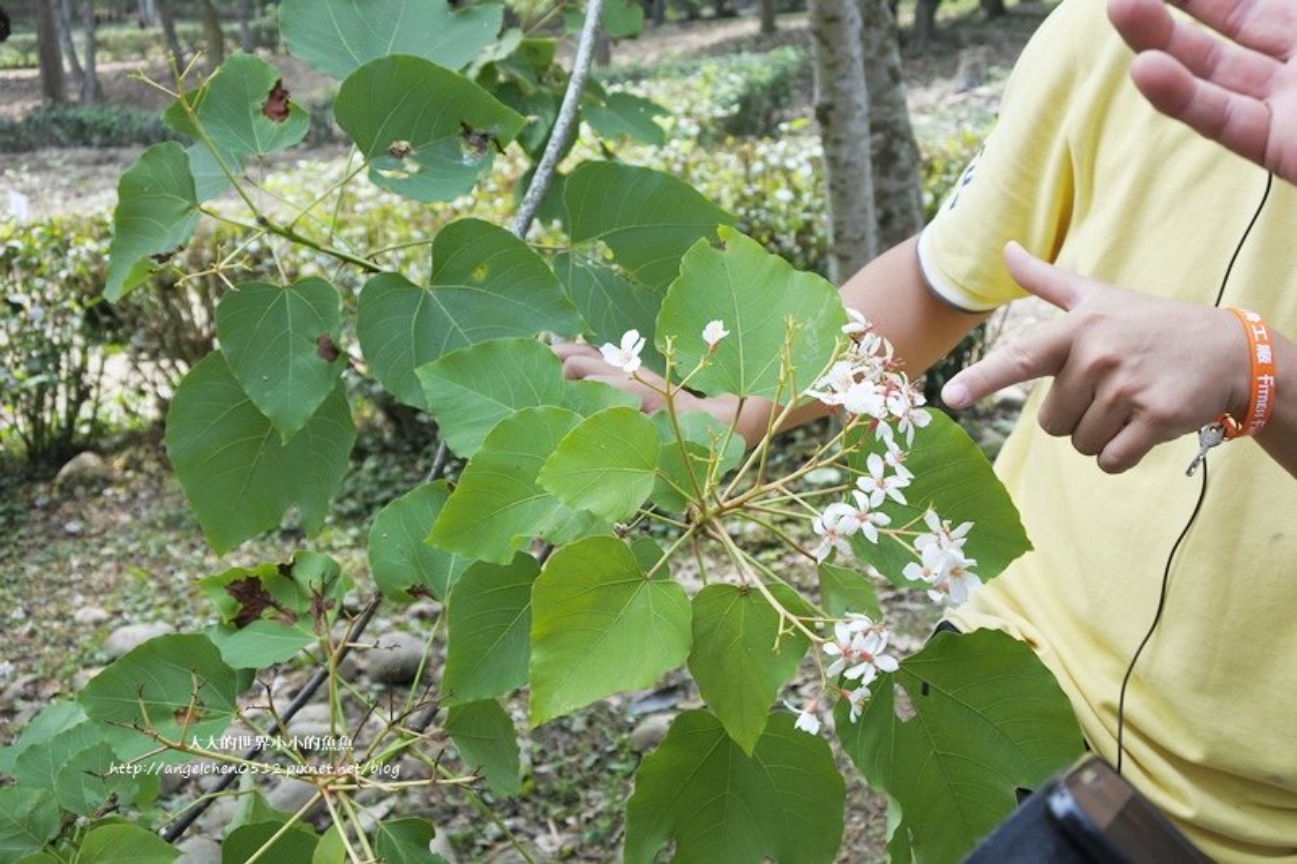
Q: Can you tell me whether the leaf with holes near (458, 305) or the orange wristband is closer to the camera?
A: the orange wristband
Q: how far the leaf with holes near (458, 305) from the orange wristband near (1257, 376)
A: 52 centimeters
Q: Tell me the distance between the camera and the thin twig near (276, 728).
A: 142 centimeters
Q: Give an estimate of the overall length of the orange wristband.
A: 7 centimeters
